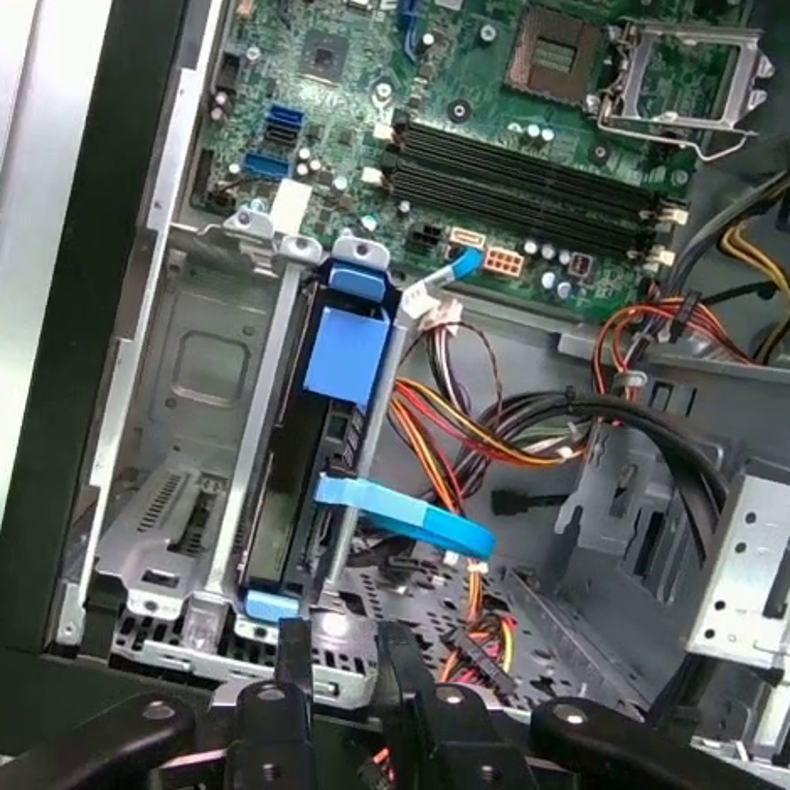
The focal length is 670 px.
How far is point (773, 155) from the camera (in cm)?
31.3
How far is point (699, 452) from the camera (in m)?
0.264
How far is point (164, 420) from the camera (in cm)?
35.6
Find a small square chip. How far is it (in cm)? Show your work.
Position in the image: (558, 48)
Endpoints: (542, 97), (566, 15)
Size in pixels = √((566 - 542)² + (97 - 15)²) = 85 px
True size ≈ 4.1 cm
Distance from the camera = focal length · true size / size in pixels = 670 · 4.1 / 85 = 32.3 cm
